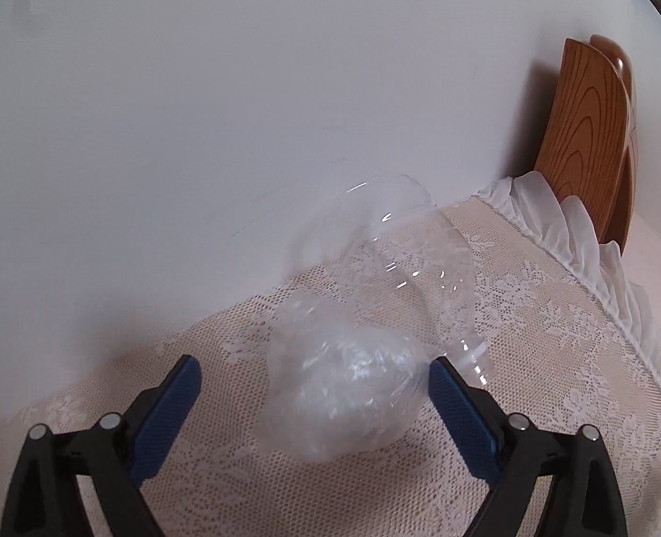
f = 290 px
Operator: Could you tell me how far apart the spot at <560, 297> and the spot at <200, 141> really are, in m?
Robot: ~0.235 metres
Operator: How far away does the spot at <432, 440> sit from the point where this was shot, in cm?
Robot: ~10.8 centimetres
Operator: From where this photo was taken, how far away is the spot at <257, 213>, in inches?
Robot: ~5.3 inches
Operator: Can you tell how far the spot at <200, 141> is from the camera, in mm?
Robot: ~98 millimetres
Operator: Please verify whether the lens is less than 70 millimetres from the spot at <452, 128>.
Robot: Nope
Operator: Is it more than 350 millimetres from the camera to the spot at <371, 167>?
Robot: Nope
